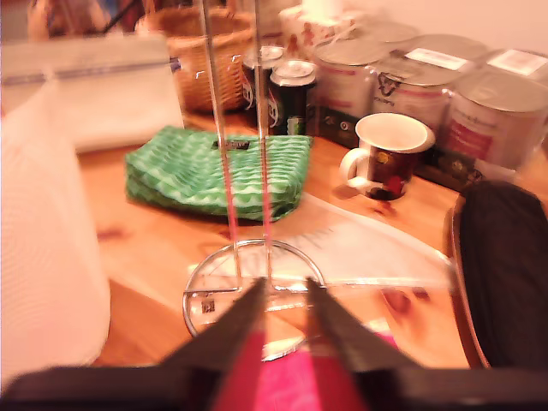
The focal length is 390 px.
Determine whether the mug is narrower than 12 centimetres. Yes
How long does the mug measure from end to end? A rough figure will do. 11 centimetres
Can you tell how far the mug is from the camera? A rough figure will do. 45 centimetres
